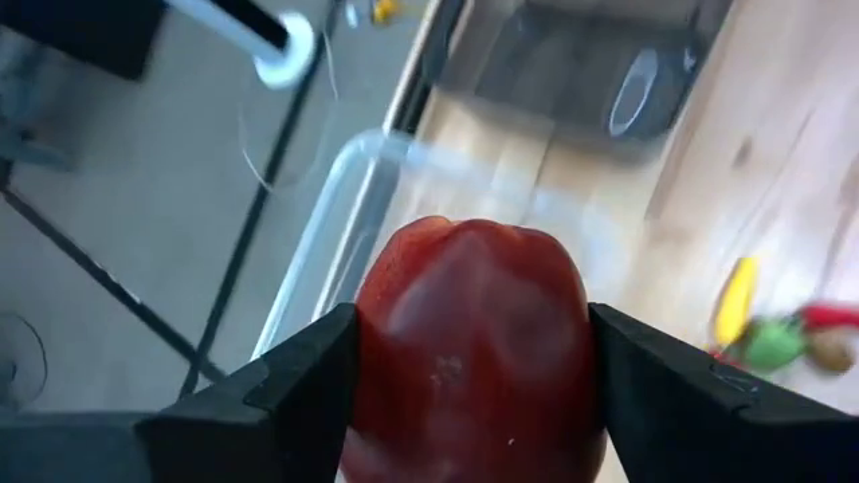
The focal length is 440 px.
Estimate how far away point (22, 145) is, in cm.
230.4
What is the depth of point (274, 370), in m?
0.070
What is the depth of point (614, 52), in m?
0.366
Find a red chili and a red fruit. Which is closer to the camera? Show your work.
Red chili: at (824, 315), depth ≈ 27.9 cm
Red fruit: at (478, 413), depth ≈ 8.7 cm
Compare the depths: 8.7 < 27.9
Answer: red fruit
